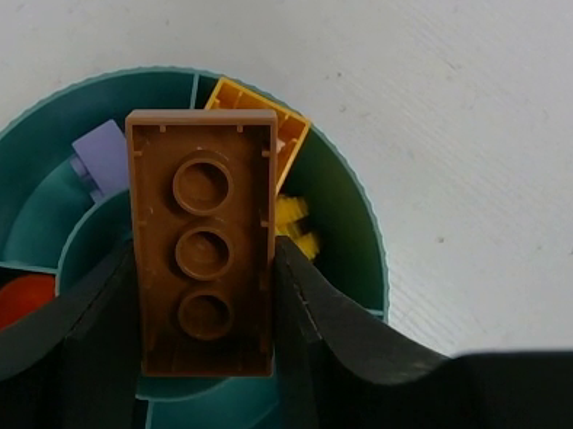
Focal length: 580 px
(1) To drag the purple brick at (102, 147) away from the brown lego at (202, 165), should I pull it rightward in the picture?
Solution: No
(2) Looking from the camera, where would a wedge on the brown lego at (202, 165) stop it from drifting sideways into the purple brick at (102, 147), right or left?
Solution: Left
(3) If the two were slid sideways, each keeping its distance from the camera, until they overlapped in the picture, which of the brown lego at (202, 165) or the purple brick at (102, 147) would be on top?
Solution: The brown lego
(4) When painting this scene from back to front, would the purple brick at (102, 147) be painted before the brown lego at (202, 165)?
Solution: Yes
